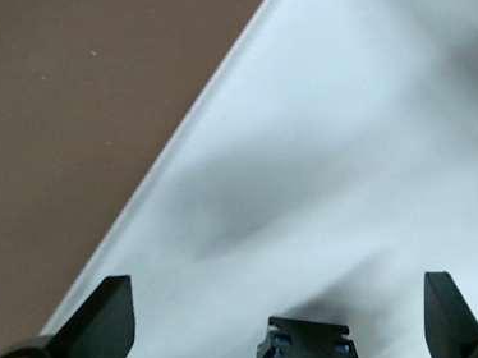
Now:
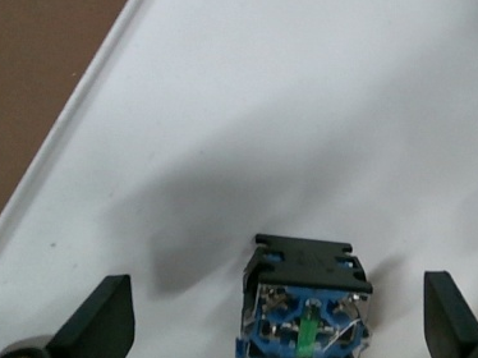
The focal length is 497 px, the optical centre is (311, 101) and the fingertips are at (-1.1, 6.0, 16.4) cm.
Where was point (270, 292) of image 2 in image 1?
out of view
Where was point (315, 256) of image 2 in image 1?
[317, 341]
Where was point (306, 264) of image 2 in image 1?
[309, 348]
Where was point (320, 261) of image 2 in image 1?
[321, 346]
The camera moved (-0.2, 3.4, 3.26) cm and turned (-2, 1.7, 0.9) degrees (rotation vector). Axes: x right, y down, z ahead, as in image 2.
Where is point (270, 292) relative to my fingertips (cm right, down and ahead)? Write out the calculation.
In image 1: out of view, so can't triangulate
Depth by eye ≈ 13.7 cm
Right of the camera = (x - centre x) * depth / focal length = (270 - 311) * 13.7 / 497 = -1.1 cm
Down from the camera = (y - centre y) * depth / focal length = (292 - 101) * 13.7 / 497 = 5.3 cm
Offset = (right, down, depth) - fingertips = (-1.1, 5.3, 13.7) - (-1.1, 6.0, 16.4) = (0.0, -0.7, -2.7) cm
If I closed now, would that point be between the fingertips? maybe
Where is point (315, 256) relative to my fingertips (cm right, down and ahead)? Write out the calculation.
In image 1: (317, 341)
Lens distortion: small
With the camera's turn undone = (317, 341) rotated by (2, -1.7, -0.9) degrees = (306, 320)
Disparity in y = 320 - 256 = 64 px
Pixels from centre = 320 - 101 = 219 px
Depth = (focal length * move down - pixels from centre * move ahead) / disparity = (497 * 3.4 - 219 * 3.26) / 64 = (1689.8 - 713.94) / 64 = 975.86 / 64 = 15.2 cm
Right of the camera = (x - centre x) * depth / focal length = (315 - 311) * 15.2 / 497 = 0.1 cm
Down from the camera = (y - centre y) * depth / focal length = (256 - 101) * 15.2 / 497 = 4.7 cm
Offset = (right, down, depth) - fingertips = (0.1, 4.7, 15.2) - (-1.1, 6.0, 16.4) = (1.2, -1.3, -1.2) cm
If I closed now, would that point be between the fingertips? maybe
